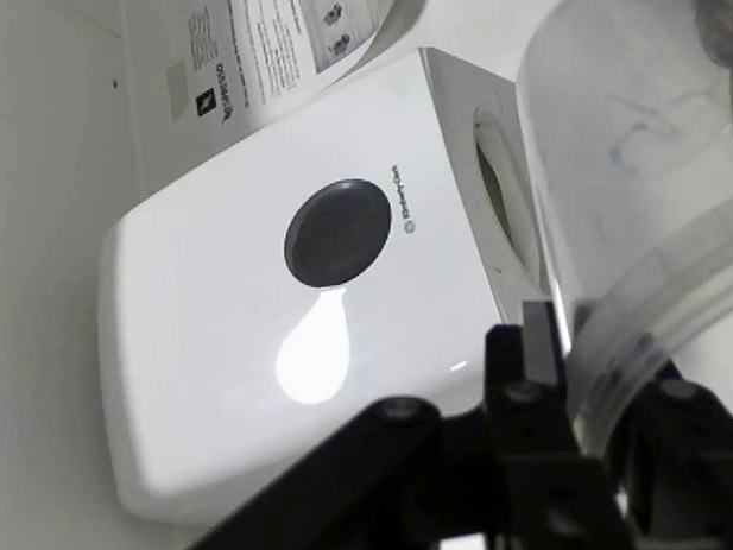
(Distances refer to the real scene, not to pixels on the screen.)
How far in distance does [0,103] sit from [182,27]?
0.235 meters

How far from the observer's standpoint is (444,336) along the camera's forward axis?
47.3 centimetres

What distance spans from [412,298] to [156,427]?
8.71 inches

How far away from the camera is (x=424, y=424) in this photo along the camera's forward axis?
0.119 m

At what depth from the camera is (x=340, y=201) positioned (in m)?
0.536

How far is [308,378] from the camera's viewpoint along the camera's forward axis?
20.46 inches

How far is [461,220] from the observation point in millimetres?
483

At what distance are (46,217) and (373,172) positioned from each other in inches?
13.62

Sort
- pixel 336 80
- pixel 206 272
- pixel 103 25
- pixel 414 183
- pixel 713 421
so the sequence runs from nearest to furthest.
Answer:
pixel 713 421
pixel 414 183
pixel 206 272
pixel 336 80
pixel 103 25

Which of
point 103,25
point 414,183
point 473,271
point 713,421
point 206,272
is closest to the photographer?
point 713,421

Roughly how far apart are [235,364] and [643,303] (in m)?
0.448

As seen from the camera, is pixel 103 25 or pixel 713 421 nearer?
pixel 713 421

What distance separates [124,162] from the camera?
0.847 metres

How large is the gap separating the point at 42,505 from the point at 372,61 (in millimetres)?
452

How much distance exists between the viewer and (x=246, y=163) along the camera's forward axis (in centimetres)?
59.9

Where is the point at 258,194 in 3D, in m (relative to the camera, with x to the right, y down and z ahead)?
(-0.076, -0.058, 0.581)

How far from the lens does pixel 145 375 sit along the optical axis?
0.601m

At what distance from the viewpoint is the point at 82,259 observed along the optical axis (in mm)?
740

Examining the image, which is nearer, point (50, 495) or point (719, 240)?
point (719, 240)

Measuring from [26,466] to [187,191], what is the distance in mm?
232

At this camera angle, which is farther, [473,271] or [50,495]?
[50,495]

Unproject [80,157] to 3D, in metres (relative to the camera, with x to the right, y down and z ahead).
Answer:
(-0.274, -0.113, 0.792)

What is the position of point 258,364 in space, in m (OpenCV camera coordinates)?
(-0.071, 0.059, 0.545)
